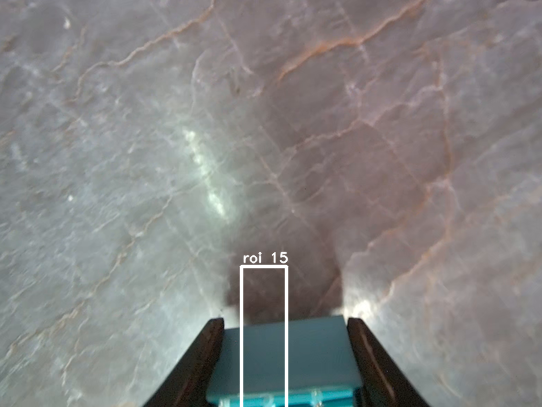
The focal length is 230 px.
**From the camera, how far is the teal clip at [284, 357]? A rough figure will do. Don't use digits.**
three inches

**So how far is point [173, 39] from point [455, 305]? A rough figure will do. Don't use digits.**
six inches

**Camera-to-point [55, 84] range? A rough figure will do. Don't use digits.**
four inches

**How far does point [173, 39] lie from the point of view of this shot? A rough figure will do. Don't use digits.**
four inches

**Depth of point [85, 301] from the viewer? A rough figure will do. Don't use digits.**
four inches

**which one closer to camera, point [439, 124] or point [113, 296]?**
point [439, 124]

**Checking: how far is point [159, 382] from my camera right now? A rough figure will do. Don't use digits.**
five inches

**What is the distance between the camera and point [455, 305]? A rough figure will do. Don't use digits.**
four inches

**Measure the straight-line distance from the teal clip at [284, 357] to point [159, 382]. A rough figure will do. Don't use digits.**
three inches

